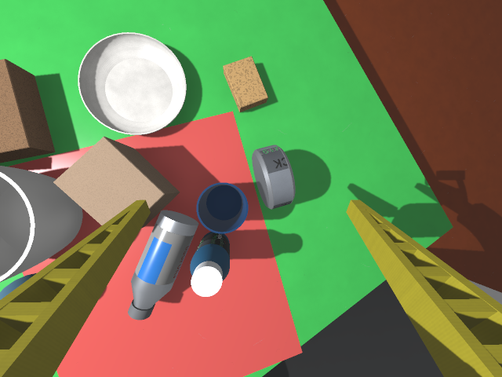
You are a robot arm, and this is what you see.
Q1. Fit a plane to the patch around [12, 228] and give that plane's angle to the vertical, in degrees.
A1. about 90°

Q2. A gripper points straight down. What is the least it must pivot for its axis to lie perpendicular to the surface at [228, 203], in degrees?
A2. about 0°

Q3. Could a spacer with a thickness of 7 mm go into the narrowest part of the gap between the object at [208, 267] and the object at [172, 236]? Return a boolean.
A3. true

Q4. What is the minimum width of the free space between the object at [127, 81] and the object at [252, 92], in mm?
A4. about 57 mm

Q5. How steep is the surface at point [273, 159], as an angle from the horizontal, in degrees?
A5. about 29°

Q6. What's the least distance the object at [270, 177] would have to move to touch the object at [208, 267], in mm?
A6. about 75 mm

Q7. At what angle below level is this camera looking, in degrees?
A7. about 83°

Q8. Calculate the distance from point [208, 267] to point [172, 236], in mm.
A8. about 82 mm

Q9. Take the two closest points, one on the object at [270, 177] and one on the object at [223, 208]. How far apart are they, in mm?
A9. about 27 mm

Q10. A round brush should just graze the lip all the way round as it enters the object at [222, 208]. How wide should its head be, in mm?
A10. about 56 mm

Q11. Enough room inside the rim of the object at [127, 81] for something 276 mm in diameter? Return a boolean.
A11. false

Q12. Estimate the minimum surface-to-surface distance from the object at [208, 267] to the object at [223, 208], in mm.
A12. about 16 mm

